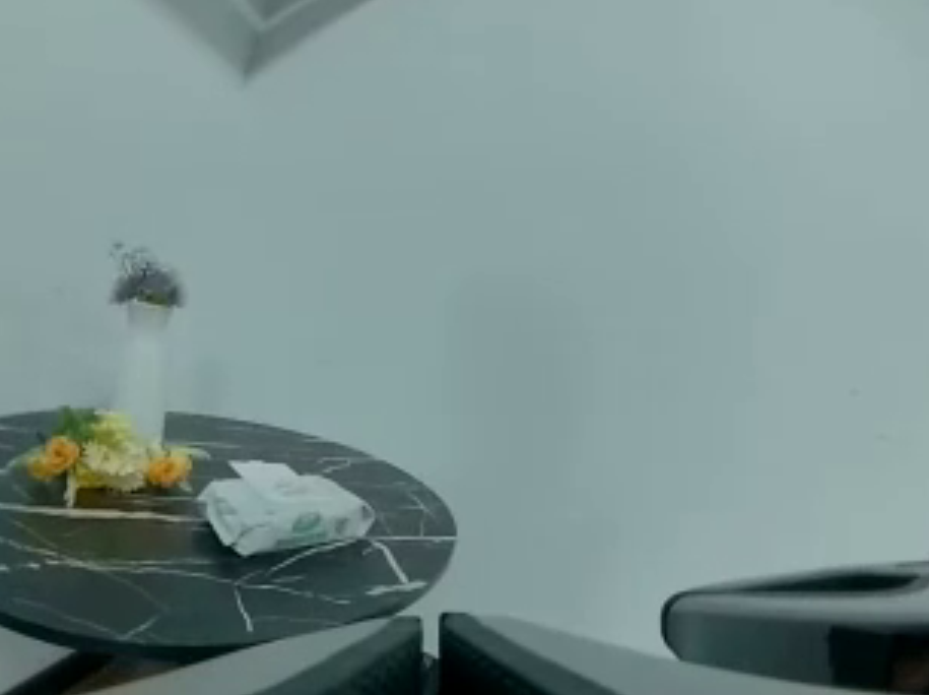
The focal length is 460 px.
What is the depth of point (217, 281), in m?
1.08
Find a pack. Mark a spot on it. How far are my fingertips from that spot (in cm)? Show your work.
Where the fingertips would meet: at (464, 616), depth ≈ 11.0 cm
Pack: at (281, 510), depth ≈ 48.1 cm
Forward = object depth − fingertip depth = 48.1 − 11.0 = 37.1 cm
Right of the fingertips ≈ -17.3 cm
Down from the fingertips ≈ 6.2 cm
Total distance = √(forward² + right² + down²) = √(37.1² + (-17.3)² + 6.2²) = 41.4 cm
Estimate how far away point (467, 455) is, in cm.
96.9
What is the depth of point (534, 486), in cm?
94.2
